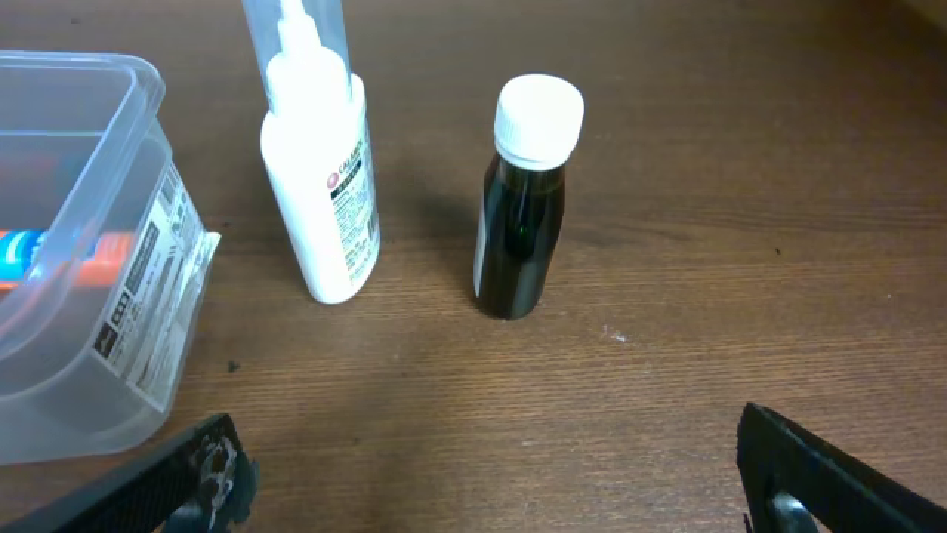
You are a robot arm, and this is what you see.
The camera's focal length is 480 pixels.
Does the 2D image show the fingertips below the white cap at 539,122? Yes
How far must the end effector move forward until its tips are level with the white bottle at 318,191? 101 mm
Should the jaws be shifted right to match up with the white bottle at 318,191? No
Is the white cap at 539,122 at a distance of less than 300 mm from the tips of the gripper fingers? Yes
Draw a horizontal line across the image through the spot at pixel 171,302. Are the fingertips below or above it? Below
